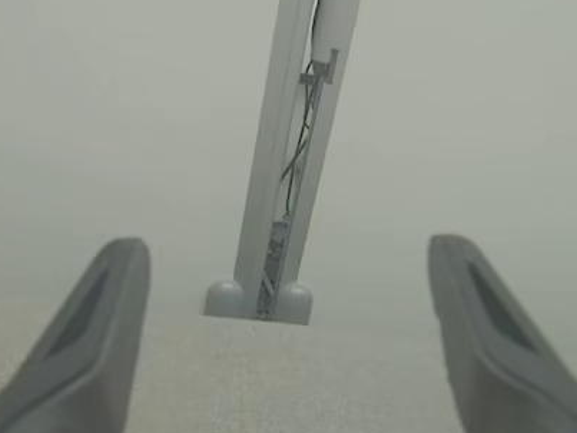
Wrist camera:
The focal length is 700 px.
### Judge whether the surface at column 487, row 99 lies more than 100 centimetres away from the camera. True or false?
False

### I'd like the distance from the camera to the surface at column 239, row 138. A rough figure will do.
About 70 centimetres

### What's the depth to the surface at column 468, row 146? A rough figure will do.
About 73 centimetres

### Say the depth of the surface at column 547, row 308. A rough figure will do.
About 80 centimetres

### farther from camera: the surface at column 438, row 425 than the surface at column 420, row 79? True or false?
False

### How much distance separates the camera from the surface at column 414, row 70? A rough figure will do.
About 70 centimetres

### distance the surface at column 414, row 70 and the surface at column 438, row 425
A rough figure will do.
About 41 centimetres

